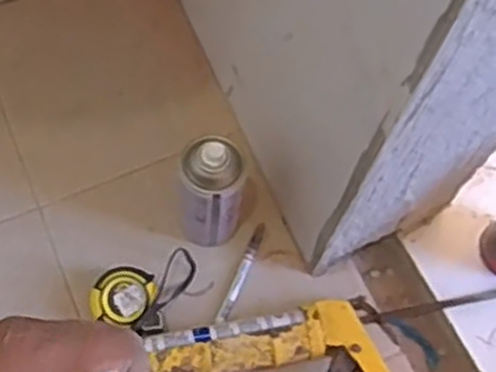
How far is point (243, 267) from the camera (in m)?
0.828
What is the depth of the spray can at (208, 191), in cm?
77.7
